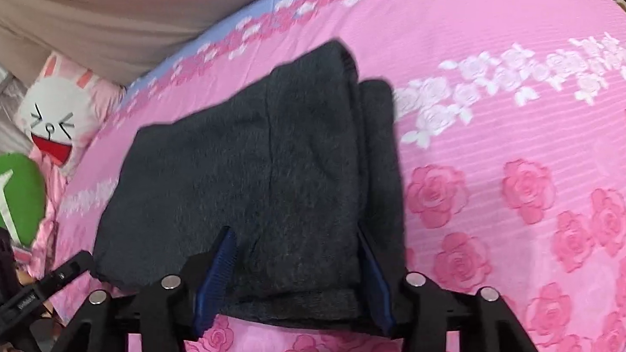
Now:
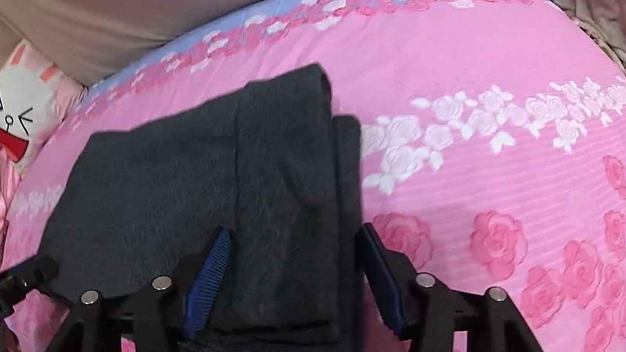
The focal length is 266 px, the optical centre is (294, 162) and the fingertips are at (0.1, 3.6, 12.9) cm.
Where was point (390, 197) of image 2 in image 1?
[427, 151]
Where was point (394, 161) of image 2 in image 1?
[428, 118]
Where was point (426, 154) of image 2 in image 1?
[456, 111]
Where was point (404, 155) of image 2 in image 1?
[437, 113]
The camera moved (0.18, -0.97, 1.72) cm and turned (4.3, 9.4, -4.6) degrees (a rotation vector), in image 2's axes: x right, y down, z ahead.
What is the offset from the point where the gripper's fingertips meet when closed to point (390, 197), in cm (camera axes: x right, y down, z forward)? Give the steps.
Match in image 1: (427, 151)
Lens distortion: too large to triangulate
Depth by eye: about 14.4 cm
Right of the camera: about 5.5 cm
Down from the camera: about 2.0 cm
Offset = (right, down, depth) - fingertips = (5.5, 2.0, 14.4) - (0.1, 3.6, 12.9) = (5.4, -1.6, 1.5) cm
Between the fingers? no
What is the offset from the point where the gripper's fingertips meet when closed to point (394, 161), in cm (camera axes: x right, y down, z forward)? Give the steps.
Match in image 1: (428, 118)
Lens distortion: too large to triangulate
Depth by eye: about 15.7 cm
Right of the camera: about 6.2 cm
Down from the camera: about -0.1 cm
Offset = (right, down, depth) - fingertips = (6.2, -0.1, 15.7) - (0.1, 3.6, 12.9) = (6.1, -3.7, 2.8) cm
Between the fingers? no
